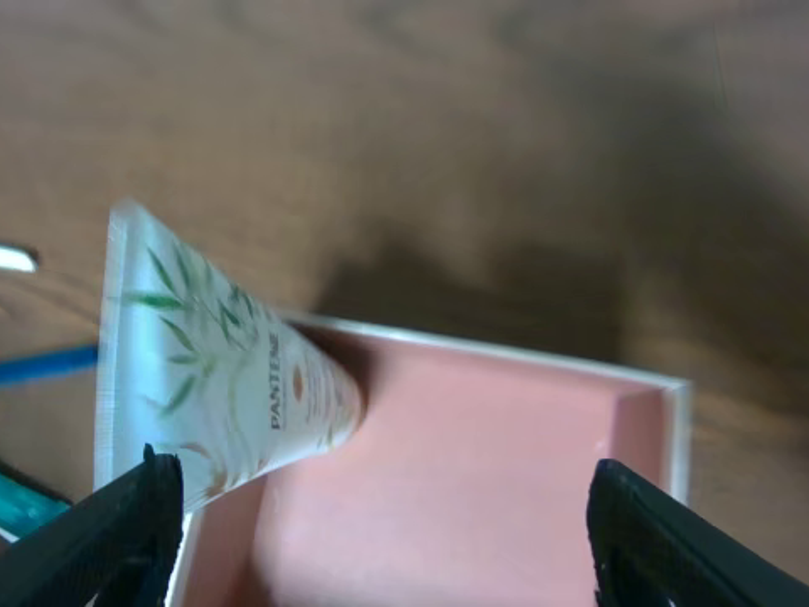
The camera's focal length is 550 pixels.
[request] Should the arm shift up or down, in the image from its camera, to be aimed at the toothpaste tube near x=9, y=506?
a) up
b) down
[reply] b
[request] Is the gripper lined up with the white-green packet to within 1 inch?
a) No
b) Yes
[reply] a
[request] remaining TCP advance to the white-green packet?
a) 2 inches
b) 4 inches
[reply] a
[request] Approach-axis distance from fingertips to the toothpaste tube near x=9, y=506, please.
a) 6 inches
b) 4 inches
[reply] a
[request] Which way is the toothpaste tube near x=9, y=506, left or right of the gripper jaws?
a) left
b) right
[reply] a
